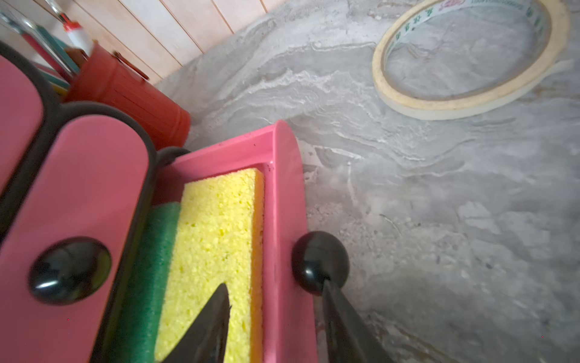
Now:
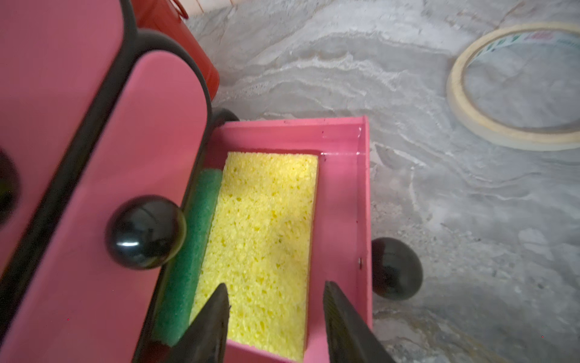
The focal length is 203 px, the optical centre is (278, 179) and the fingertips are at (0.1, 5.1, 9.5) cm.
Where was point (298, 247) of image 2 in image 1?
[242, 260]
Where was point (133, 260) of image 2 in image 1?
[60, 297]
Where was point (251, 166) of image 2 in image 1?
[202, 192]
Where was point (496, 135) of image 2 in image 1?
[419, 111]
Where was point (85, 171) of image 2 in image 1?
[12, 226]
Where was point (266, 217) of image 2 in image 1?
[215, 237]
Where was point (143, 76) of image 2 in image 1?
[69, 139]
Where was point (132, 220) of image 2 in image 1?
[48, 261]
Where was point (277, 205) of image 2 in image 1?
[223, 223]
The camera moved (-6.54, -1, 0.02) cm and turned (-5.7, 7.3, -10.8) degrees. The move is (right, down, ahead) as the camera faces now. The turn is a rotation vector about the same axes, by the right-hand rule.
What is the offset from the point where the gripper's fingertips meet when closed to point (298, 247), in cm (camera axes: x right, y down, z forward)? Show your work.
Match in image 1: (242, 260)
Lens distortion: small
With the camera's turn undone = (242, 260) rotated by (5.7, -7.3, 10.8) degrees = (203, 229)
Disparity in x = 203 - 298 = -95 px
Pixels from centre = 203 - 278 = -75 px
Depth = (focal length * move right - pixels from centre * move ahead) / disparity = (203 * (-6.54) - (-75) * 0.02) / (-95) = (-1327.62 - (-1.5)) / (-95) = -1326.12 / (-95) = 14.0 cm
Right of the camera: about 1.4 cm
Down from the camera: about 4.4 cm
From the fingertips = (right, down, depth) - fingertips = (1.4, 4.4, 14.0) - (0.1, 5.1, 9.5) = (1.3, -0.7, 4.5) cm
Would closing now pinch that exact spot? no
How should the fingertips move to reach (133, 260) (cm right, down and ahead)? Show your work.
Match in image 1: (60, 297)
Lens distortion: small
With the camera's turn undone = (60, 297) rotated by (5.7, -7.3, 10.8) degrees = (-12, 239)
Disparity in x = -12 - 133 = -145 px
Pixels from centre = -12 - 278 = -290 px
Depth = (focal length * move right - pixels from centre * move ahead) / disparity = (203 * (-6.54) - (-290) * 0.02) / (-145) = (-1327.62 - (-5.8)) / (-145) = -1321.82 / (-145) = 9.1 cm
Right of the camera: about -6.5 cm
Down from the camera: about 3.4 cm
From the fingertips = (right, down, depth) - fingertips = (-6.5, 3.4, 9.1) - (0.1, 5.1, 9.5) = (-6.6, -1.7, -0.4) cm
Would closing now pinch that exact spot? no
